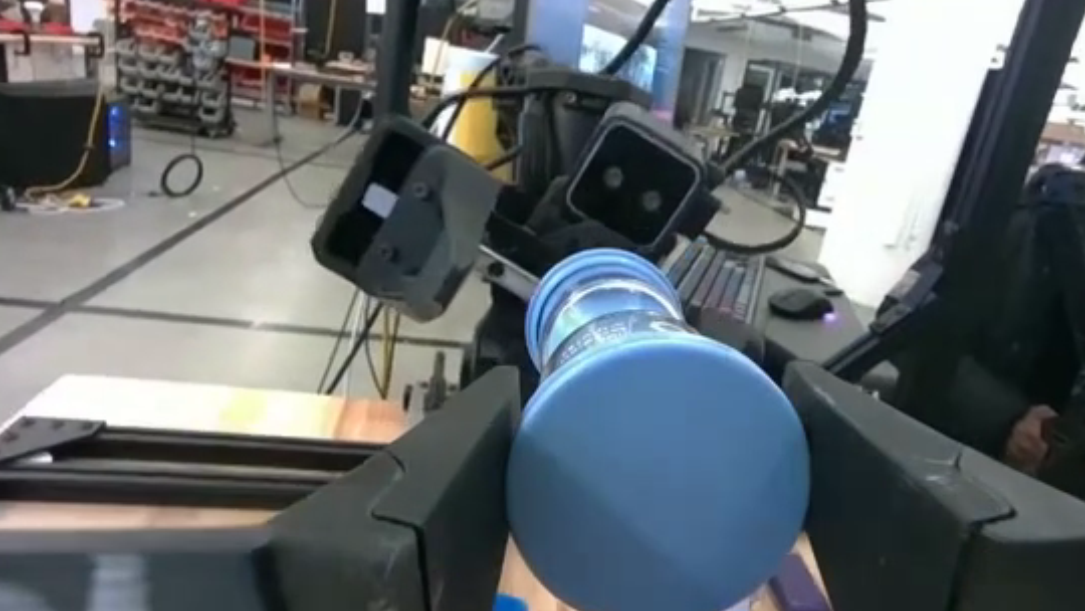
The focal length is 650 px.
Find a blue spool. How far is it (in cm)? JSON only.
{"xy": [658, 461], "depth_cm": 9.1}
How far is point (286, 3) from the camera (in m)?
4.552
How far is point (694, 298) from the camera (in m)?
0.855
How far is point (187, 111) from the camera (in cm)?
467.4
